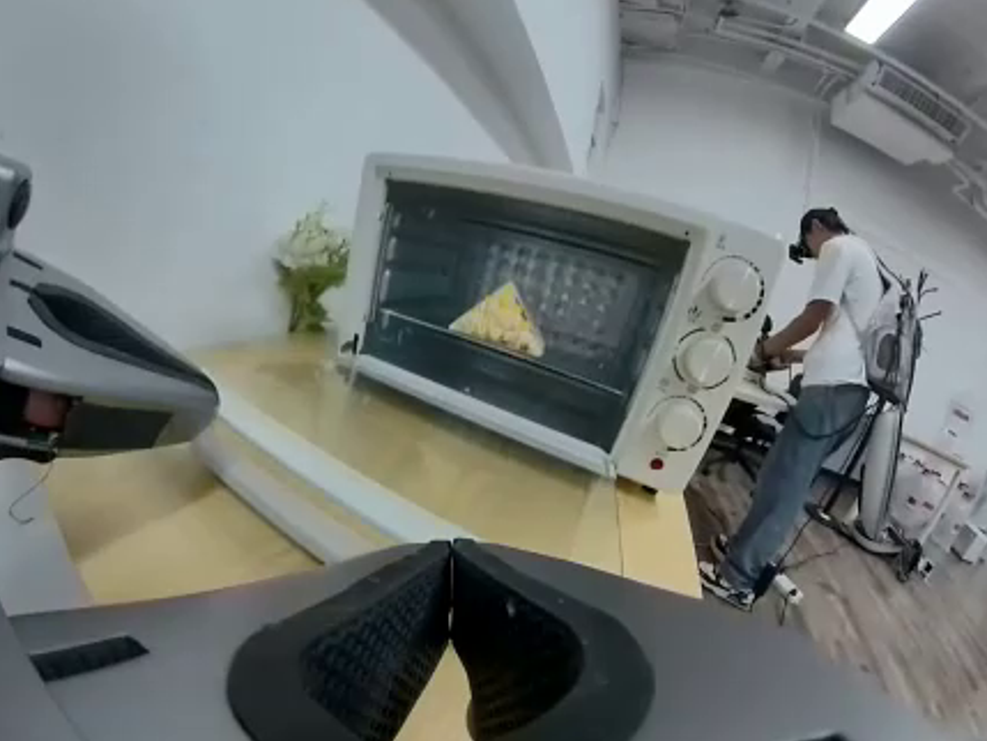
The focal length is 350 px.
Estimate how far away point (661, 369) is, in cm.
27.6
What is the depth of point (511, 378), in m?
0.380
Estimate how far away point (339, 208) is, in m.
0.564
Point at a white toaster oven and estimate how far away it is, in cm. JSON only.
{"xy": [643, 298], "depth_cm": 30.1}
